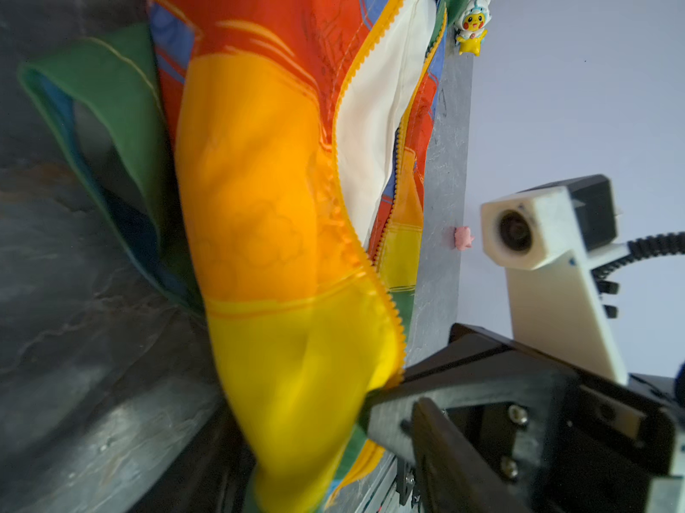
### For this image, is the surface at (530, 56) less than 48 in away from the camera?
Yes.

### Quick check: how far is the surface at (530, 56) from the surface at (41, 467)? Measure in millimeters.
829 mm.

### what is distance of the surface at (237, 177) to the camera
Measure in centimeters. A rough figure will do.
7 cm.

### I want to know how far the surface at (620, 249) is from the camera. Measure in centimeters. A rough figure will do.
14 cm.

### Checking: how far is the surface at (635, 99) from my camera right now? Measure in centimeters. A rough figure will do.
54 cm.

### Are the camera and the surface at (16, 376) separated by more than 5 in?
No.

